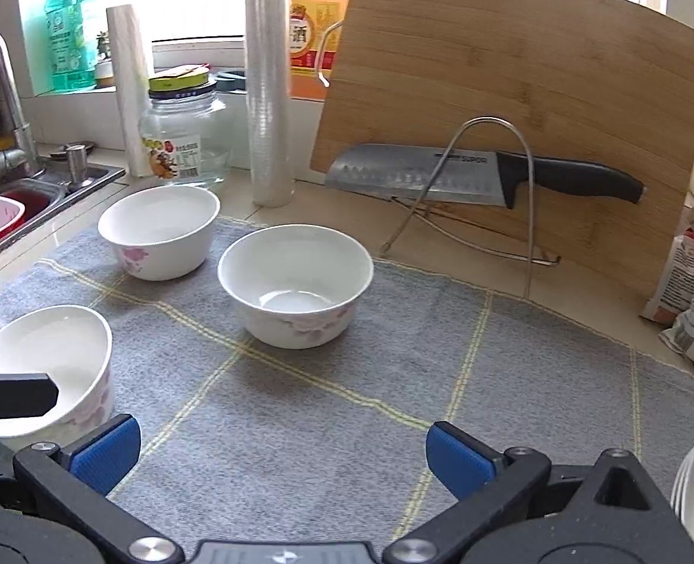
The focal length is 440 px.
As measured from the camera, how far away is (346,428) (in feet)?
0.87

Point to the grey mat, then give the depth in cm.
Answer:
(359,387), 29.0 cm

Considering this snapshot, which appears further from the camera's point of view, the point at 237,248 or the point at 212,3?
the point at 212,3

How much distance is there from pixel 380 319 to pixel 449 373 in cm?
7.1

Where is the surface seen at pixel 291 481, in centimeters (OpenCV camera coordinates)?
(-2.9, 11.2, 23.0)

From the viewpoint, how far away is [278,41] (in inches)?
15.34

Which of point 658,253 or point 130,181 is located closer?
point 658,253

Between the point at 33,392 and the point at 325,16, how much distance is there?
1.521 feet

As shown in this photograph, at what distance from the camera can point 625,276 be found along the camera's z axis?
326mm

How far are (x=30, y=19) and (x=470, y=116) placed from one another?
811mm

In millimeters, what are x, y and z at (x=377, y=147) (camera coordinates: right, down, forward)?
(30, -126, 401)

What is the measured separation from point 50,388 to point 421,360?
9.53 inches

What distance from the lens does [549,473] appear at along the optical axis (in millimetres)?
80

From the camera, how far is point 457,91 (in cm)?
36.5

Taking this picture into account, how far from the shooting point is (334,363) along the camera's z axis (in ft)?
1.00

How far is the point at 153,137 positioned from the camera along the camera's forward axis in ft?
1.50

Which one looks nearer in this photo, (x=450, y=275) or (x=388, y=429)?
(x=388, y=429)

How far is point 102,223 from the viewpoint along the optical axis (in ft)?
1.13
